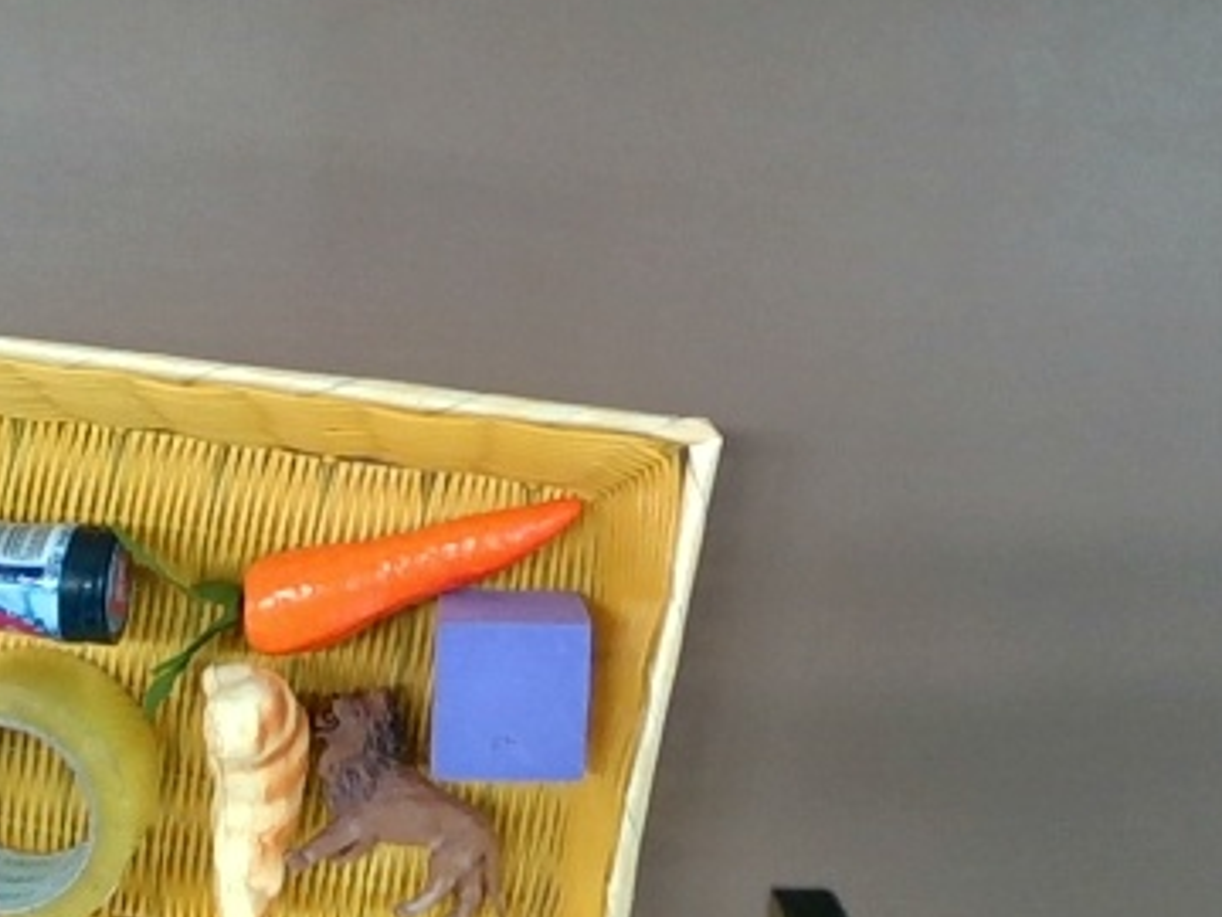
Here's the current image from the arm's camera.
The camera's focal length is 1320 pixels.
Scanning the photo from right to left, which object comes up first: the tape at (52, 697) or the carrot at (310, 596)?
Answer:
the carrot
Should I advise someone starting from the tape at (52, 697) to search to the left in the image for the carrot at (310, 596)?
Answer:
no
